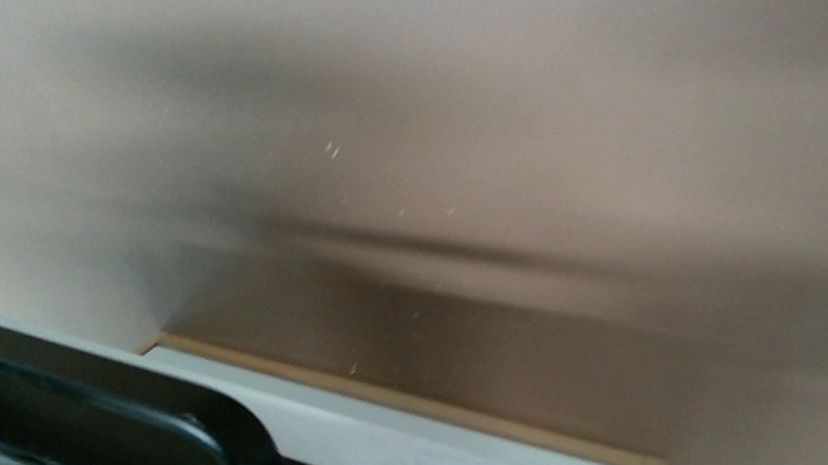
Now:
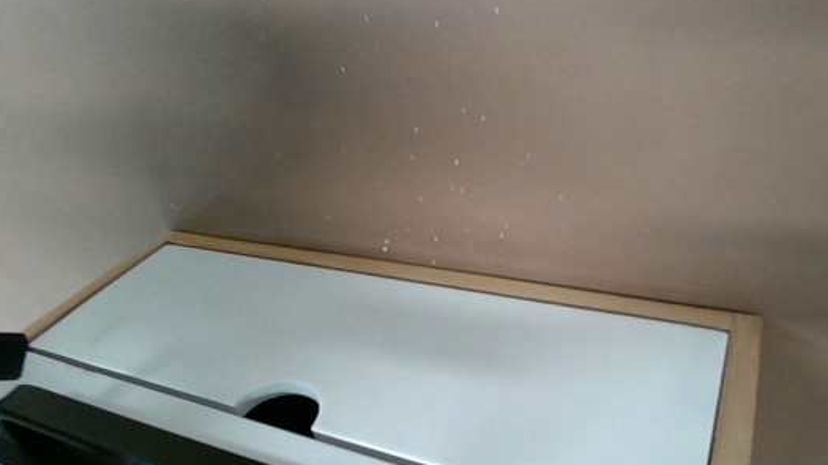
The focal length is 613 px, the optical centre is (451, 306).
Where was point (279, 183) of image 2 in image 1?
[262, 308]
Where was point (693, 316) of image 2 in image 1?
[609, 456]
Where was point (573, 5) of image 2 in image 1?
[511, 217]
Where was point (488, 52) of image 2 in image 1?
[443, 239]
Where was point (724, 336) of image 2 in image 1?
out of view
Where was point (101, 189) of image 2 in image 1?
[98, 290]
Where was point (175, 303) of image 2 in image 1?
hidden
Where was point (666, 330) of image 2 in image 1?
out of view
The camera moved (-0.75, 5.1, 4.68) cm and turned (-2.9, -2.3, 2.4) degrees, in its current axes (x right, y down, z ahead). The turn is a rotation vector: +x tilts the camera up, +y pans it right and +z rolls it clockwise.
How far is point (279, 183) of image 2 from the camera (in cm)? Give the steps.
Same point in image 1: (262, 308)
Lens distortion: small
Without the rotation = (262, 308) rotated by (2.9, 2.3, -2.4) degrees = (288, 284)
Shift in y = 284 - 183 = 101 px
Pixels from centre = 284 - 306 = -22 px
Depth = (focal length * move down - pixels from centre * move ahead) / shift = (613 * 5.1 - (-22) * 4.68) / 101 = (3126.3 - (-102.96)) / 101 = 3229.26 / 101 = 32.0 cm
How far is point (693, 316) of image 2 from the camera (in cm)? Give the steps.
Same point in image 1: (609, 456)
Lens distortion: small
Without the rotation = (609, 456) rotated by (2.9, 2.3, -2.4) degrees = (639, 418)
Shift in y = 418 - 316 = 102 px
Pixels from centre = 418 - 306 = 112 px
Depth = (focal length * move down - pixels from centre * move ahead) / shift = (613 * 5.1 - 112 * 4.68) / 102 = (3126.3 - 524.16) / 102 = 2602.14 / 102 = 25.5 cm
